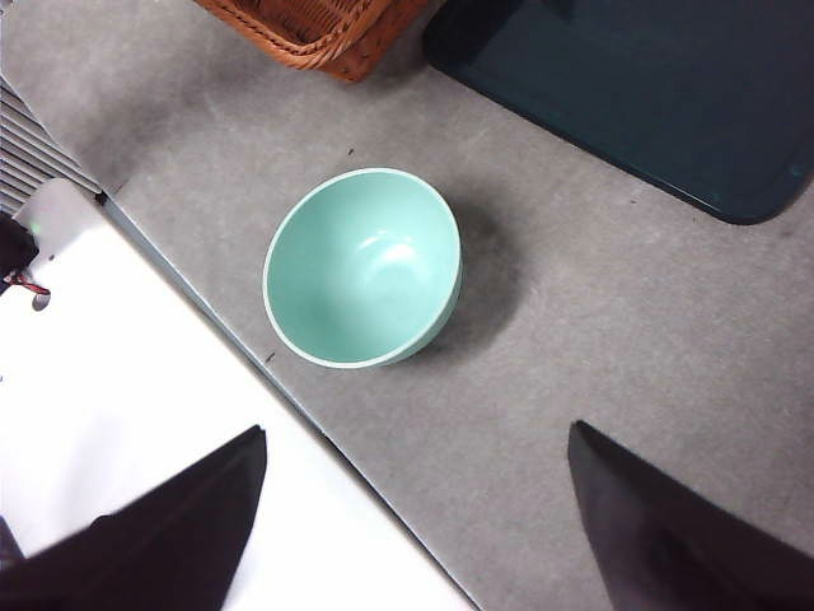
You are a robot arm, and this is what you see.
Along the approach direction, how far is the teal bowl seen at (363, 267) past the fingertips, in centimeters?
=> 25.7
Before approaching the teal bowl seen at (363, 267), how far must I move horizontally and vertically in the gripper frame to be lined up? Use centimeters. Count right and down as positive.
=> -3.6, 4.2
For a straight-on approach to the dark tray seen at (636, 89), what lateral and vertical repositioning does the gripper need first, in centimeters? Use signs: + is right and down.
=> 13.4, -6.7
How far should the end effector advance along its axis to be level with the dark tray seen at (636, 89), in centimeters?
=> 27.2
